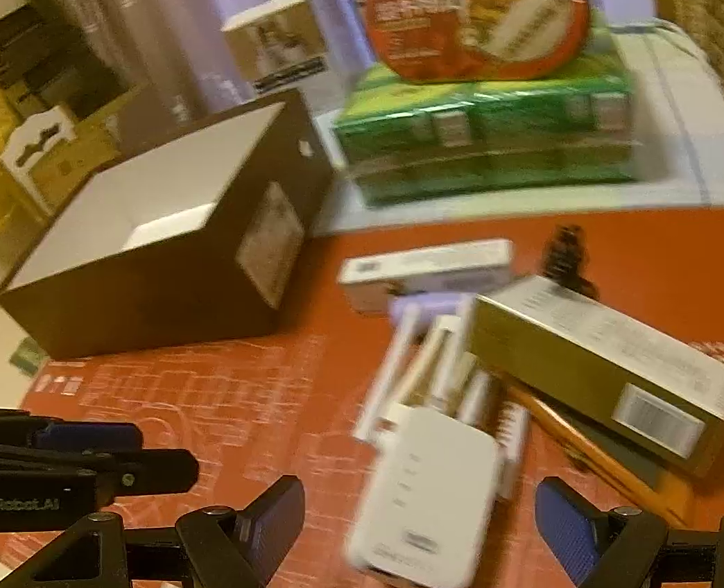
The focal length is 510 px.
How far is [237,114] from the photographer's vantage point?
1.834 feet

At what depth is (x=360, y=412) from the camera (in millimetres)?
342

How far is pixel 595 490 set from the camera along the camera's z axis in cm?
24.2

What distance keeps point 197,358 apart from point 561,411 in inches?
12.62

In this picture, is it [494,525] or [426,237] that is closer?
[494,525]

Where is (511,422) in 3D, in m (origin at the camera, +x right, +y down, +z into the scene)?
(0.088, 0.075, 0.291)

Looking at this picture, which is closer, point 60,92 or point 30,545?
point 30,545

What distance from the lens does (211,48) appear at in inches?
68.55

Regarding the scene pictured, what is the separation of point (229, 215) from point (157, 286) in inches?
3.51

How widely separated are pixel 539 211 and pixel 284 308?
0.236 meters

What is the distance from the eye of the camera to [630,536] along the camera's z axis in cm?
7.3

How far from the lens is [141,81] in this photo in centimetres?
190.8

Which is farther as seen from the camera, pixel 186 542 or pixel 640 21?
pixel 640 21

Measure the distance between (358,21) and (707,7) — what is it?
50.3 cm

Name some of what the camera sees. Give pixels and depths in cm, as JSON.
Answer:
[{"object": "gold box", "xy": [601, 367], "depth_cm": 22.6}, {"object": "open brown box", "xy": [171, 270], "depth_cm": 39.6}, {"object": "white router", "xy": [421, 506], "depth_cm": 22.7}]

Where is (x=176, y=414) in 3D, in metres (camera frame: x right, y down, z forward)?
(-0.158, 0.097, 0.410)

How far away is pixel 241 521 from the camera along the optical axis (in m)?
0.099

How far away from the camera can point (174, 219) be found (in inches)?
26.76
